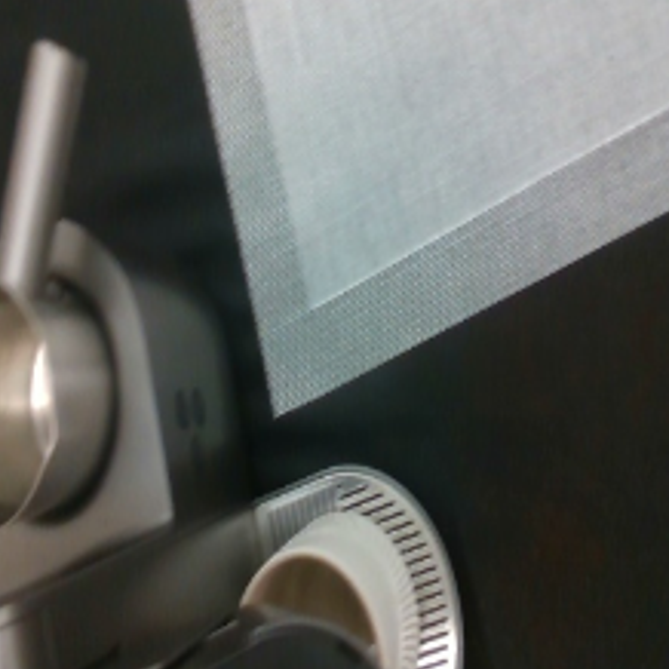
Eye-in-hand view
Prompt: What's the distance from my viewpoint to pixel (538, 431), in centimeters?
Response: Pixel (538, 431) sits about 50.4 cm away.

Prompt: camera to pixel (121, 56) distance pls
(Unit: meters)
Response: I'd estimate 0.595 m.

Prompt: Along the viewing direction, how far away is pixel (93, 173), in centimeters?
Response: About 59.9 cm from the camera.

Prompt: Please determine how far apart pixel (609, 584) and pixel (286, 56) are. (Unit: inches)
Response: They're about 13.1 in apart.

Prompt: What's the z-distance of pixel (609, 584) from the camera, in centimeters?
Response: It's roughly 49.1 cm from the lens.

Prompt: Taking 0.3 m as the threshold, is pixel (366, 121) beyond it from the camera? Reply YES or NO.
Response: YES

